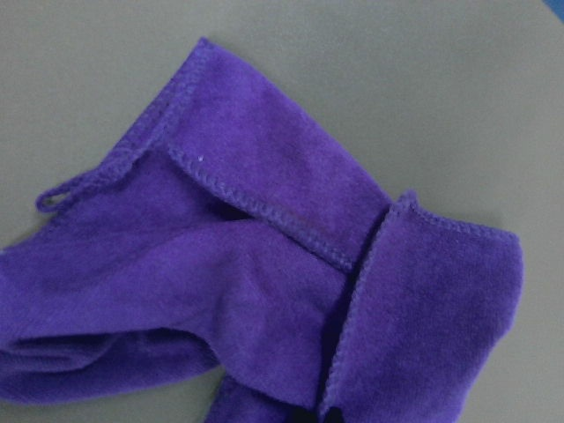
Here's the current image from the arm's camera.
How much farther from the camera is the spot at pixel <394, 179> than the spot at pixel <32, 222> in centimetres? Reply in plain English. Around 3.3 cm deeper.
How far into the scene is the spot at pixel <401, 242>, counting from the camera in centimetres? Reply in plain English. It's roughly 17.2 cm from the lens.
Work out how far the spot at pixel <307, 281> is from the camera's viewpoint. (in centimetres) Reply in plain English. 16.0 cm, roughly.
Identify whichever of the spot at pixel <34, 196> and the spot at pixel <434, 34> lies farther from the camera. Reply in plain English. It would be the spot at pixel <434, 34>.
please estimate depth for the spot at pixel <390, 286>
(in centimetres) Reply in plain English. Close to 16.9 cm.
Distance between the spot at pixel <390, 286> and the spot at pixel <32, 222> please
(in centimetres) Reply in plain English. Looks like 14.3 cm.
